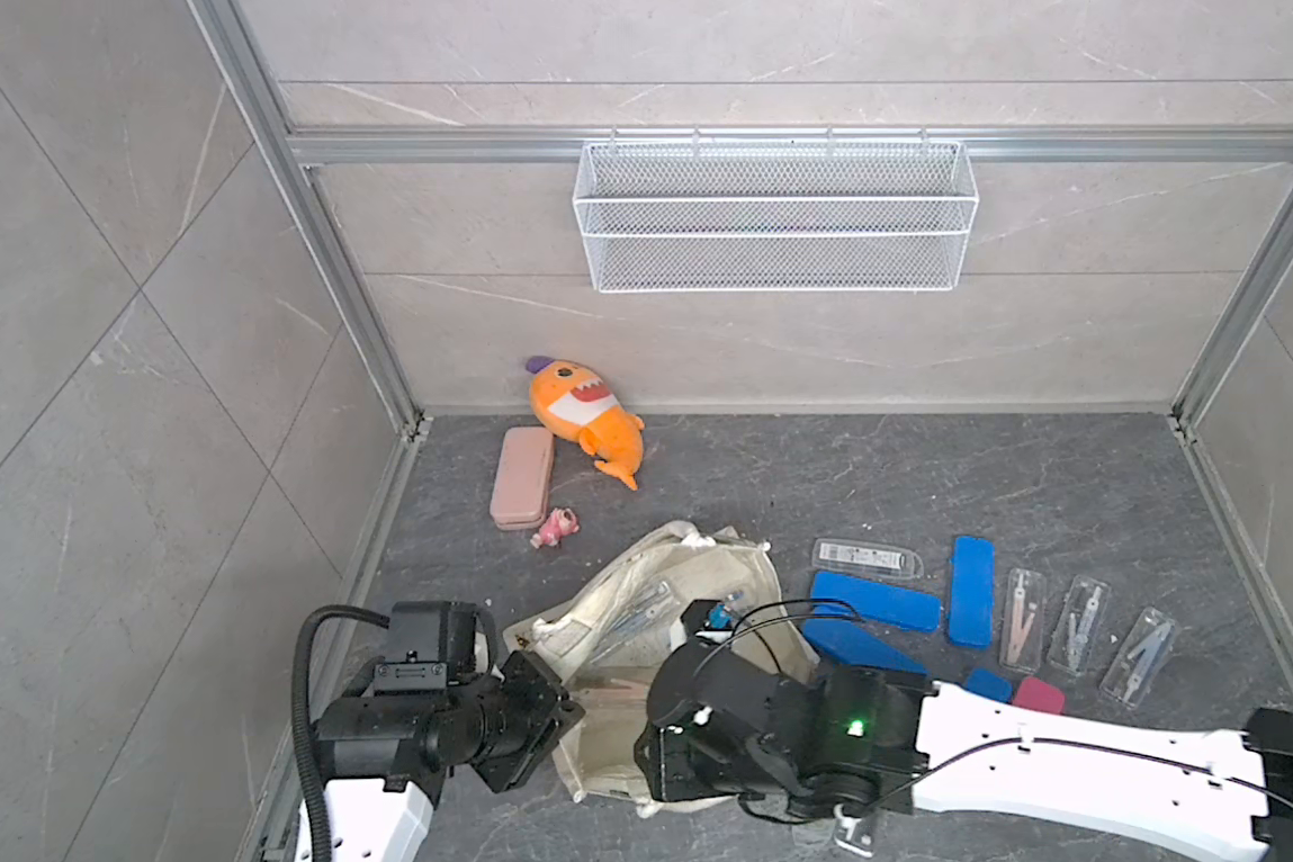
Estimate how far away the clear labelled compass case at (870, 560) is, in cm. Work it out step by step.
Edges: (816, 560), (924, 560)
Physical span: about 13.9 cm
Span in the image = 924 - 816 = 108 px
Focal length: about 820 px
Distance from the camera = focal length * physical span / span in the image = 820 * 13.9 / 108 = 105.5 cm
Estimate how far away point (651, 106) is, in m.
0.913
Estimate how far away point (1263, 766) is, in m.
0.433
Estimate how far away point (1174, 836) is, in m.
0.439
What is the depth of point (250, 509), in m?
0.900
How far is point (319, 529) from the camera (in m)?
1.036
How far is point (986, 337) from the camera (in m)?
1.166
